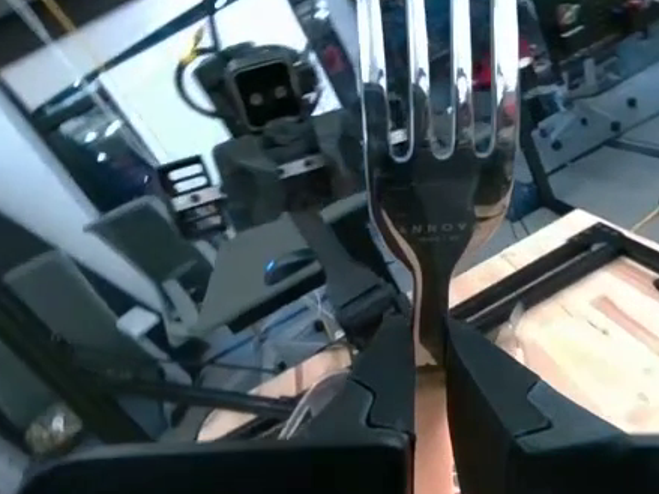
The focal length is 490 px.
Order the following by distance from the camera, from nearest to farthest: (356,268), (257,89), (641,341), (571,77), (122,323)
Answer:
(257,89) < (641,341) < (356,268) < (122,323) < (571,77)

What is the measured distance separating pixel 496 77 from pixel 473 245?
3.5cm

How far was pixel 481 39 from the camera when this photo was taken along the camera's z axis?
0.094 m

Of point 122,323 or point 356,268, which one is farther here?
point 122,323

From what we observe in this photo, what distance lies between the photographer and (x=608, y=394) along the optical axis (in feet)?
1.579

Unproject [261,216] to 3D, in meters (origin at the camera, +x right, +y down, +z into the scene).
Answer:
(-0.046, -0.021, 0.349)

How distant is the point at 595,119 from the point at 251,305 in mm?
3144

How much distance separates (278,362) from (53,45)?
239.0cm

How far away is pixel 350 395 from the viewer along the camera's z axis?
69mm

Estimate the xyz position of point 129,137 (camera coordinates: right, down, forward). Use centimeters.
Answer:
(-131.2, -72.9, 342.6)

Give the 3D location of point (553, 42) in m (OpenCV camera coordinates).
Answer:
(0.976, -0.894, 2.017)

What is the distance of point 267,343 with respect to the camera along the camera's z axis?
2.830 metres

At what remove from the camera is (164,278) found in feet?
7.636

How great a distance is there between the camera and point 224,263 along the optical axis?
1425mm

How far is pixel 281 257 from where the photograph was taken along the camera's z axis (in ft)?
3.635

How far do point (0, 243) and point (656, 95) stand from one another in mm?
4229

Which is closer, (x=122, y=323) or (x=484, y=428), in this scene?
(x=484, y=428)

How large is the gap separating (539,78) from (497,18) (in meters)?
2.381

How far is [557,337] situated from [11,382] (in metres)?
1.945

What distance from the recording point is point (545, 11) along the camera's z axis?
6.434ft

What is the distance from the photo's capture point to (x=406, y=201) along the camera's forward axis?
101 millimetres

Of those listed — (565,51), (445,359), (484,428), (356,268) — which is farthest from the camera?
(565,51)

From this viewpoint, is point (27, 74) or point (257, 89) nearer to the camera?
point (257, 89)
